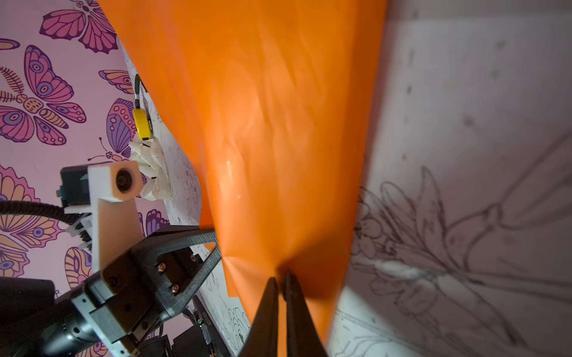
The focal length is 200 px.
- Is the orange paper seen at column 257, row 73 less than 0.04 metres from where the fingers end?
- No.
